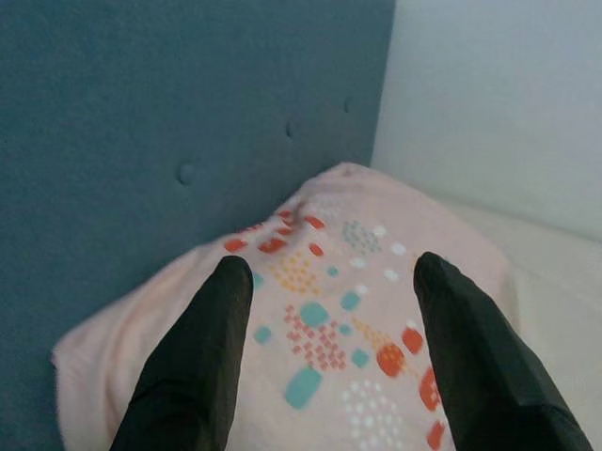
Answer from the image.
Q: What depth would a depth sensor at the camera report for the pillow located at (348, 320)? I need it in cm. Answer in JSON.
A: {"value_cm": 37}
Q: Judging by depth only, is the point at (261, 194) nearer to the viewer than the point at (387, 261)? Answer in JSON.
A: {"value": false}
Q: Depth of the point at (151, 398) from the viewer? I need it in cm. Answer in JSON.
A: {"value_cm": 6}
Q: The point at (151, 254) — depth? I need it in cm. Answer in JSON.
A: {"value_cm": 37}
Q: If I'm looking through this camera, how far away is the point at (100, 21)? I need it in cm. Answer in JSON.
A: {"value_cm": 27}
Q: For this image, is the camera closer to the point at (336, 368) or not, when compared with the point at (233, 82)? Answer in JSON.
A: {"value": true}
